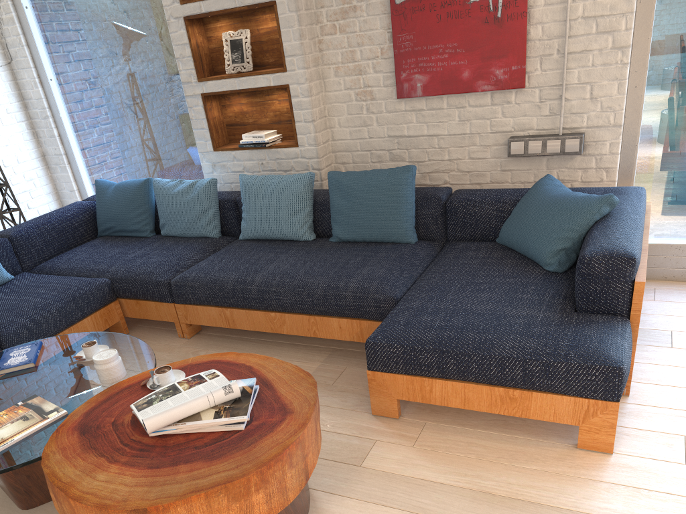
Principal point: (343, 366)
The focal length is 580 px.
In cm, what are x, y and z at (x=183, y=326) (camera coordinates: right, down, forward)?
(-97, -24, 354)

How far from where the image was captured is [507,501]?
2.08m

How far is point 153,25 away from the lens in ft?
13.4

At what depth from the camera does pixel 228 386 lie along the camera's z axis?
1931 mm

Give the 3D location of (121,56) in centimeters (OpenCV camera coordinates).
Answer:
(-164, -229, 431)

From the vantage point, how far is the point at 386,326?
2501 mm

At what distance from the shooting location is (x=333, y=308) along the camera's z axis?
9.73 feet

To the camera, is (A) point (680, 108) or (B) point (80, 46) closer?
(A) point (680, 108)

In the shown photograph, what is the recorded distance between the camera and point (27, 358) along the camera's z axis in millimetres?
2604

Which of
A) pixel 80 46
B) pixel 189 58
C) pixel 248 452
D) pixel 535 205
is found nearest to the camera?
pixel 248 452

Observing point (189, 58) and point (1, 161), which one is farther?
point (1, 161)

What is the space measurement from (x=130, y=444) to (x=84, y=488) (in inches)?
8.4

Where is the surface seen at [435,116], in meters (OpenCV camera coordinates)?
(0.55, -1.49, 3.49)

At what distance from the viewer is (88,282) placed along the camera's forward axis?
3505 mm

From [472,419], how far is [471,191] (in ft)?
4.69

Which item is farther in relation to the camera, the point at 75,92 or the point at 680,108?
the point at 75,92

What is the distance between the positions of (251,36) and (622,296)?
2.86 m

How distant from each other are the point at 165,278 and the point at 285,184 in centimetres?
91

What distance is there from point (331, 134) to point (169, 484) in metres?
2.86

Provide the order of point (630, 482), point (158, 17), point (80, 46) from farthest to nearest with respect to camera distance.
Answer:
point (80, 46) > point (158, 17) > point (630, 482)

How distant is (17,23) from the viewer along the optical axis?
4.45 meters

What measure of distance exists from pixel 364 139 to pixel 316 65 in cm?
52

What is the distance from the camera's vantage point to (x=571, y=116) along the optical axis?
3.19 m
